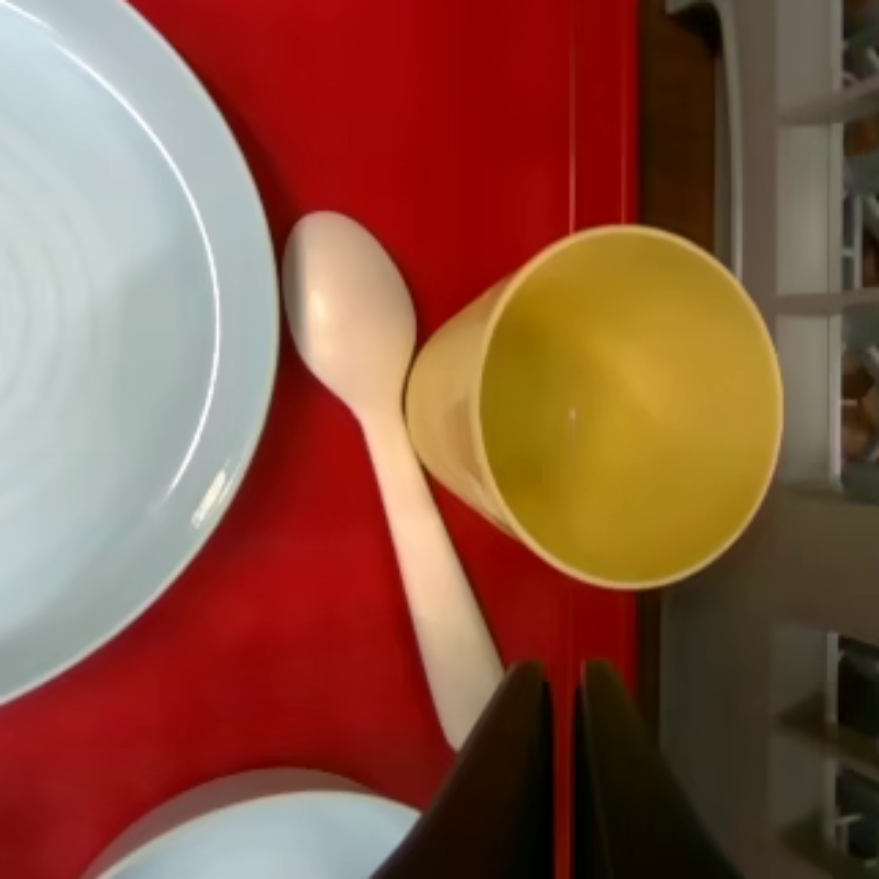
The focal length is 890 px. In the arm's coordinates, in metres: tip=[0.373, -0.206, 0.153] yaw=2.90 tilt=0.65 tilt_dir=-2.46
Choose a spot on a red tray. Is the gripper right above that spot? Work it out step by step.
Red tray: pixel (401, 26)
Going straight down, the gripper lands at: (317, 538)
Error right in the image ≈ 0.020 m
Error up in the image ≈ 0.145 m
Image right, in the arm's axes = (cos(yaw), sin(yaw)) = (cos(2.90), sin(2.90)) = (-0.971, 0.239)
Image up, in the arm's axes = (-sin(yaw), cos(yaw)) = (-0.239, -0.971)
Move = error right × image right + error up × image up = 0.020 × (-0.971, 0.239) + 0.145 × (-0.239, -0.971) = (-0.054, -0.136) m
Target = tip + move = (0.373, -0.206) + (-0.054, -0.136) = (0.319, -0.342) m
Distance to move = √((-0.054)² + (-0.136)²) = 0.146 m
Lined up (within 0.02 m)? 0.146 ≥ 0.02, so no
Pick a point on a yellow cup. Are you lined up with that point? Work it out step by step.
Yellow cup: pixel (598, 381)
Going straight down, the gripper lands at: (317, 538)
Error right in the image ≈ 0.075 m
Error up in the image ≈ 0.044 m
Image right, in the arm's axes = (cos(yaw), sin(yaw)) = (cos(2.90), sin(2.90)) = (-0.971, 0.239)
Image up, in the arm's axes = (-sin(yaw), cos(yaw)) = (-0.239, -0.971)
Move = error right × image right + error up × image up = 0.075 × (-0.971, 0.239) + 0.044 × (-0.239, -0.971) = (-0.083, -0.025) m
Target = tip + move = (0.373, -0.206) + (-0.083, -0.025) = (0.290, -0.231) m
Distance to move = √((-0.083)² + (-0.025)²) = 0.087 m
Lined up (within 0.02 m)? 0.087 ≥ 0.02, so no
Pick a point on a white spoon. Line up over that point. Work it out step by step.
White spoon: pixel (346, 299)
Going straight down, the gripper lands at: (317, 538)
Error right in the image ≈ 0.005 m
Error up in the image ≈ 0.064 m
Image right, in the arm's axes = (cos(yaw), sin(yaw)) = (cos(2.90), sin(2.90)) = (-0.971, 0.239)
Image up, in the arm's axes = (-sin(yaw), cos(yaw)) = (-0.239, -0.971)
Move = error right × image right + error up × image up = 0.005 × (-0.971, 0.239) + 0.064 × (-0.239, -0.971) = (-0.020, -0.061) m
Target = tip + move = (0.373, -0.206) + (-0.020, -0.061) = (0.353, -0.267) m
Distance to move = √((-0.020)² + (-0.061)²) = 0.064 m
Lined up to begin with (within 0.02 m)? 0.064 ≥ 0.02, so no
